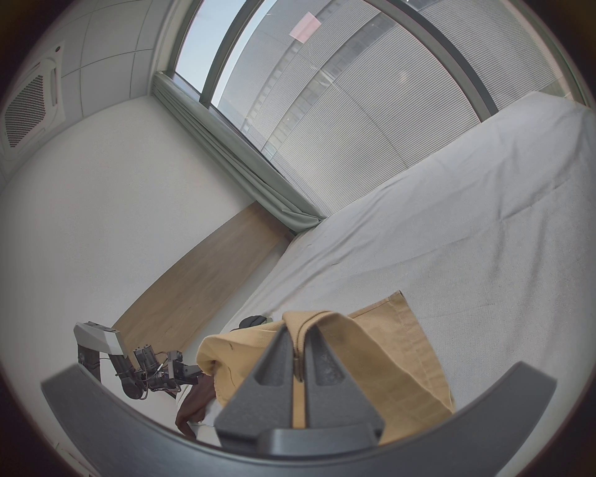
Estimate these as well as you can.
Q: Quick sanity check: pixel 392,233 more than 0.26 m out from the camera? Yes or no?
A: Yes
Q: At what distance from the camera does pixel 172,145 appear in m?
A: 1.111 m.
Q: Which is farther from the spot the photo was taken from, pixel 244,220 or pixel 272,302?
A: Pixel 244,220.
